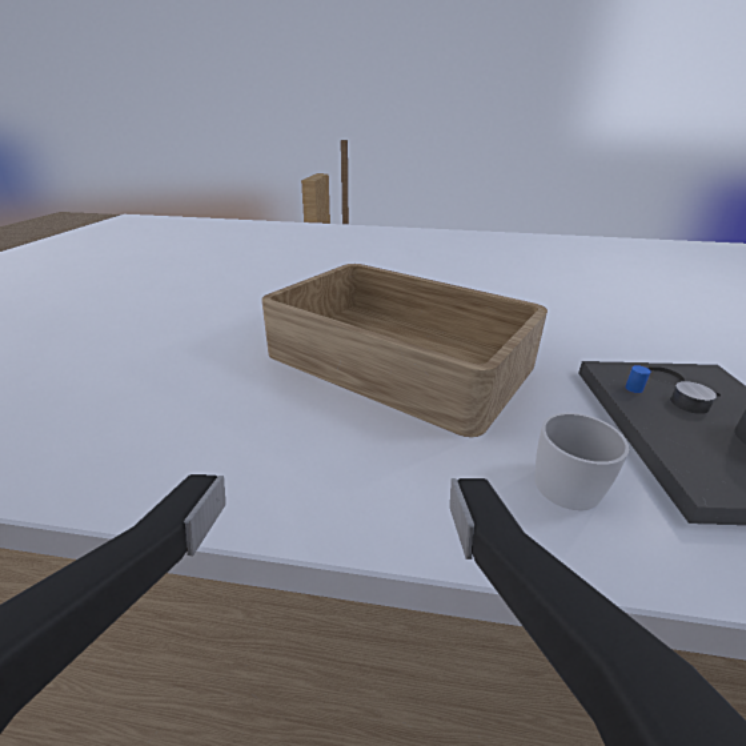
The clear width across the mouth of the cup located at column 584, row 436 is 4.7 cm.
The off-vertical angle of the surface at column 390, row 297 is 0 deg.
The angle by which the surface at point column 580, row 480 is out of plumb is 4 deg.
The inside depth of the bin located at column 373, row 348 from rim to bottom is 5.3 cm.
